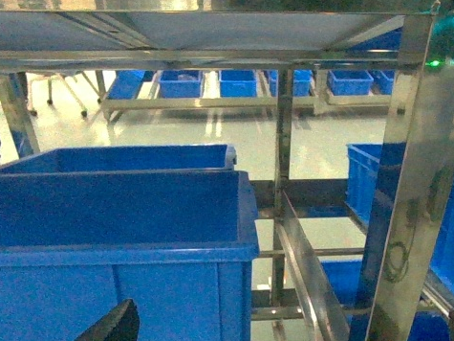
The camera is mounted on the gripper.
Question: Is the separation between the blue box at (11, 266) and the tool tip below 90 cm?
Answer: Yes.

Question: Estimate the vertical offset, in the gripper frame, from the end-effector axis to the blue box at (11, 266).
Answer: 16.1 cm down.

